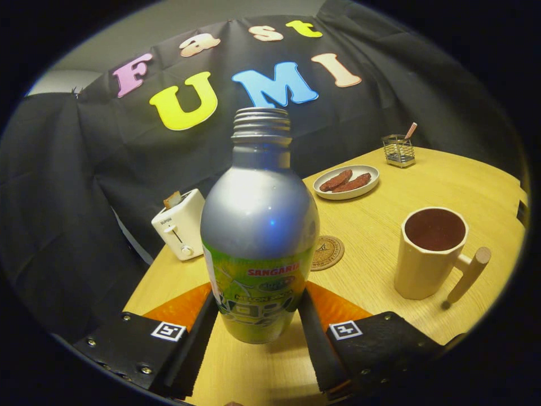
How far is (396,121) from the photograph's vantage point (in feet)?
2.413

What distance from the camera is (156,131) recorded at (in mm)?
655

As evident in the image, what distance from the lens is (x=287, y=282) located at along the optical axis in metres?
0.088

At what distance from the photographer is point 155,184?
0.723 metres

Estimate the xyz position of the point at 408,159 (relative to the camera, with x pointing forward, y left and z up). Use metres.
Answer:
(0.459, -0.449, 0.165)

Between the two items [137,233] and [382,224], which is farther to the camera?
[137,233]

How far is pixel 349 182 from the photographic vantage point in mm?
508

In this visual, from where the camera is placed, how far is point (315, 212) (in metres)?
0.091

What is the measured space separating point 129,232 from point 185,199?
0.640 m

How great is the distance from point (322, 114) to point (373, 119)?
287 millimetres

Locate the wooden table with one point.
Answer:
(417, 168)

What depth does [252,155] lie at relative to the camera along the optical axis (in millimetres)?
82

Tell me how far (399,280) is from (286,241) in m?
0.186

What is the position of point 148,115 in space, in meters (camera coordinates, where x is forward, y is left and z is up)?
(0.623, 0.555, 0.480)

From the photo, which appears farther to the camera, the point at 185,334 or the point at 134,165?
the point at 134,165

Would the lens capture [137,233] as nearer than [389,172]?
No

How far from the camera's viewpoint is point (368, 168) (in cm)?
51.7

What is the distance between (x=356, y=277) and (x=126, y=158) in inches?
38.83
